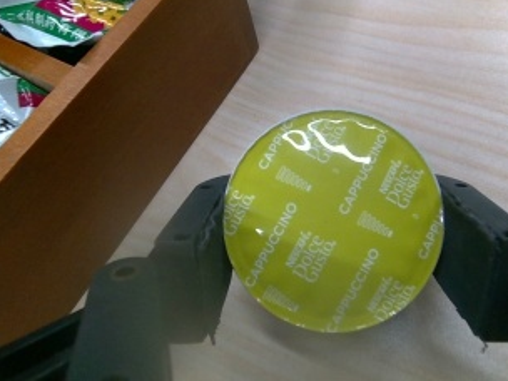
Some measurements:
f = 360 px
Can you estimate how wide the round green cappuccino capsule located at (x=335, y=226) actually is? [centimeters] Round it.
5 centimeters
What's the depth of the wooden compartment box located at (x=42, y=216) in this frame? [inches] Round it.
4 inches
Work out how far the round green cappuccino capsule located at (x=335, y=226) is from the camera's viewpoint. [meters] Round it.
0.08 meters
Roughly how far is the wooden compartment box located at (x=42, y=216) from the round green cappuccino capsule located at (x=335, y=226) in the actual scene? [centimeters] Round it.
8 centimeters
